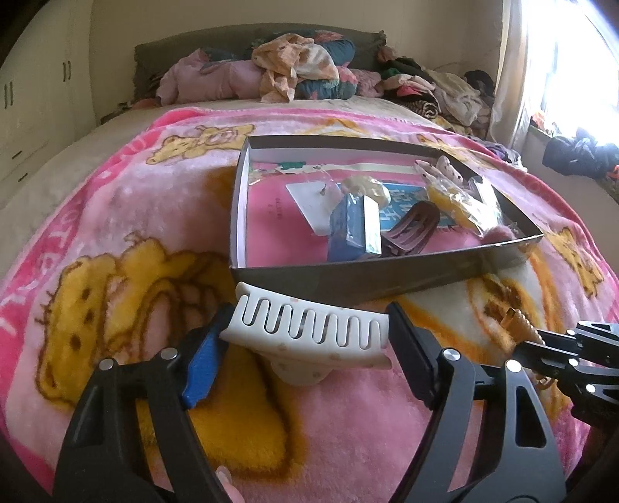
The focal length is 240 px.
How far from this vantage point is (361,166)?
298mm

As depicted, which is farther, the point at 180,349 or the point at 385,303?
the point at 385,303

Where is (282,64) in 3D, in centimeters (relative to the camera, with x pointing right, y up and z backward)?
(-11.8, 82.4, -84.4)

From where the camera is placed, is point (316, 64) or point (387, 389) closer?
point (387, 389)

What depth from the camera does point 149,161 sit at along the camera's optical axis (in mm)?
315

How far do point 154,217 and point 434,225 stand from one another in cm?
26.1

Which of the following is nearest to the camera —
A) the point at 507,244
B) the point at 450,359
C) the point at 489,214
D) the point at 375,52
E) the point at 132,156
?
the point at 450,359

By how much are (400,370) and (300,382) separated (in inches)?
2.14

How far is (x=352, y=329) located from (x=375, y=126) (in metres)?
0.557

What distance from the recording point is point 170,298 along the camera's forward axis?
0.428 feet

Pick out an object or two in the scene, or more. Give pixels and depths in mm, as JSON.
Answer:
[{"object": "box", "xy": [348, 275], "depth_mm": 119}]

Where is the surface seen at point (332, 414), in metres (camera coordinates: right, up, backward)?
(0.011, -0.080, -0.092)

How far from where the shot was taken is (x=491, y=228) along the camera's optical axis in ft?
0.556

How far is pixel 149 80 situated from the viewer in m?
1.282

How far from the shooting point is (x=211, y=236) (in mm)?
181

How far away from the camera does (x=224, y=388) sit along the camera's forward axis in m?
0.096

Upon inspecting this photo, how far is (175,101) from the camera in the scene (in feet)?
3.447

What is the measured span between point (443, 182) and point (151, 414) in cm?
27.9
